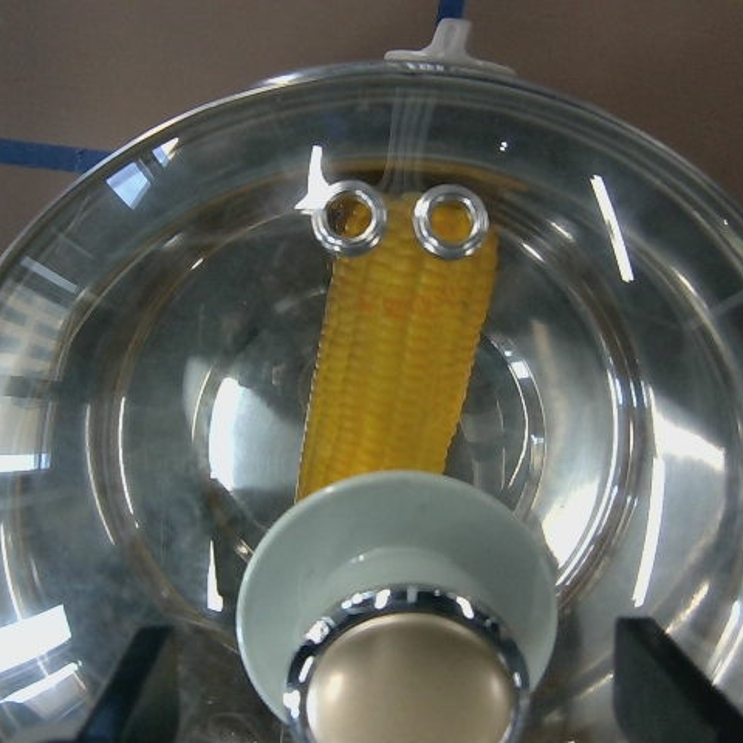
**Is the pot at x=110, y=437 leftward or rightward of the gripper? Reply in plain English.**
My answer: left.

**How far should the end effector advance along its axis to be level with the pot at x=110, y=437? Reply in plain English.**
8.1 cm in the pointing direction.

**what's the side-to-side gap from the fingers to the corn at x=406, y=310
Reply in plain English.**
It's 0.9 cm to the right.

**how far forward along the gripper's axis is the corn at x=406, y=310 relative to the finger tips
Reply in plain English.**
6.2 cm more.

